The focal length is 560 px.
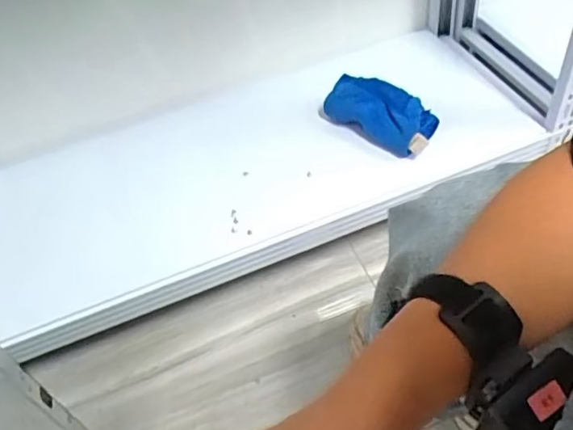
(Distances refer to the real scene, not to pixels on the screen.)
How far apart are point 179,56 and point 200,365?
0.564m

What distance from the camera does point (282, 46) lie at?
113.3 cm

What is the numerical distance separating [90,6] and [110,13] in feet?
0.129

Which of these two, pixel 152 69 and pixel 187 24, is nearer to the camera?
pixel 187 24

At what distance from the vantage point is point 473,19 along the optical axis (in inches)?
46.32

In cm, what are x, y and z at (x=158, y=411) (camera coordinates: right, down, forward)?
(-19.4, 29.6, 85.0)

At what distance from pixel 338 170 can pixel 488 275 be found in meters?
0.780

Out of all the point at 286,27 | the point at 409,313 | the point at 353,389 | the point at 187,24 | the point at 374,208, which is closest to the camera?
the point at 353,389

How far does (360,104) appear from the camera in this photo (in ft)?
3.166

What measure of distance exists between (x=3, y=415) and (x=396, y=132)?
2.239 feet

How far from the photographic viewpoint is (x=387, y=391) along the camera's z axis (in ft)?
0.879

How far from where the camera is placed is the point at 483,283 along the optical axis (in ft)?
0.988

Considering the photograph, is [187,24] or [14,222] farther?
[14,222]

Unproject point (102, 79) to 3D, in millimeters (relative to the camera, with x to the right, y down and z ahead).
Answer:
(-352, -259, 1077)

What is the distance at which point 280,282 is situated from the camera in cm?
96.9

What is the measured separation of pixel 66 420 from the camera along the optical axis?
660 mm

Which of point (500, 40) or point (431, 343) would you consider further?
point (500, 40)

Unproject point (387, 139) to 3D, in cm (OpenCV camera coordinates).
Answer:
(16.8, -12.5, 93.4)

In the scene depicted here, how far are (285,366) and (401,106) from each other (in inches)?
18.27

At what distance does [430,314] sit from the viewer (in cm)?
29.3

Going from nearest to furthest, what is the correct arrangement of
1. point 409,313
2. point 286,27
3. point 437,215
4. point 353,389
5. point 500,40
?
1. point 353,389
2. point 409,313
3. point 437,215
4. point 286,27
5. point 500,40

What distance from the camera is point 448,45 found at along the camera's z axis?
1152 mm

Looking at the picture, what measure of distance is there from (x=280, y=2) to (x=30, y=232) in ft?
2.168
